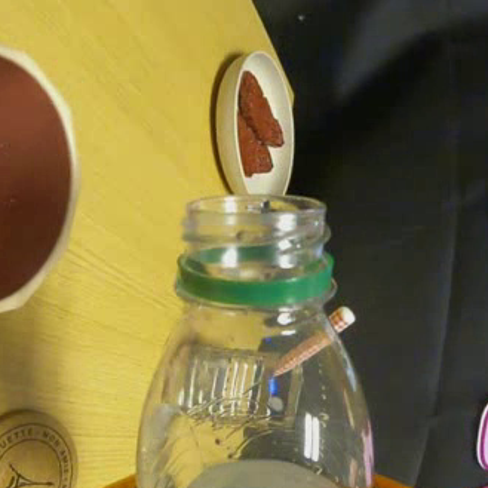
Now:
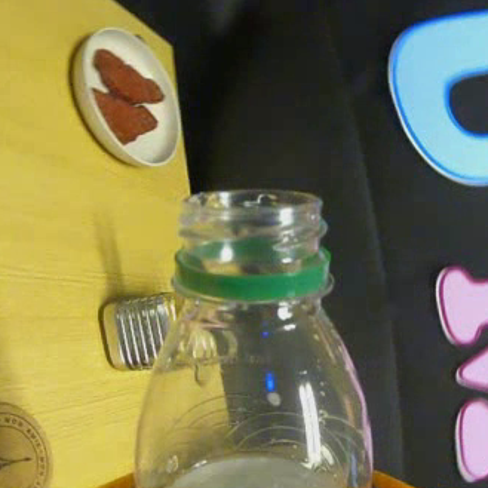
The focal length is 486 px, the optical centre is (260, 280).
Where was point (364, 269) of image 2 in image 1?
[421, 377]
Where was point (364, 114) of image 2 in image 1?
[465, 225]
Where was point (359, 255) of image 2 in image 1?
[421, 363]
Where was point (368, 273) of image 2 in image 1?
[423, 382]
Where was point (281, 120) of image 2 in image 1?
[382, 210]
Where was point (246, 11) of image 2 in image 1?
[379, 85]
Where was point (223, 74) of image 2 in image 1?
[338, 145]
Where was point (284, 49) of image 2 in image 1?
[406, 137]
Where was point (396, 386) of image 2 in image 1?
out of view
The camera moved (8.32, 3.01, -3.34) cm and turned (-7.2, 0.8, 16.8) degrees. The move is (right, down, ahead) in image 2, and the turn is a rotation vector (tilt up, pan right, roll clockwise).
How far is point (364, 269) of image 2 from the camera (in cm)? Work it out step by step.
Same point in image 1: (421, 377)
Lens distortion: too large to triangulate
Depth by eye ≈ 66.1 cm
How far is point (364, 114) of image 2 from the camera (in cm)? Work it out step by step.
Same point in image 1: (465, 225)
Lens distortion: too large to triangulate
Depth by eye ≈ 65.5 cm
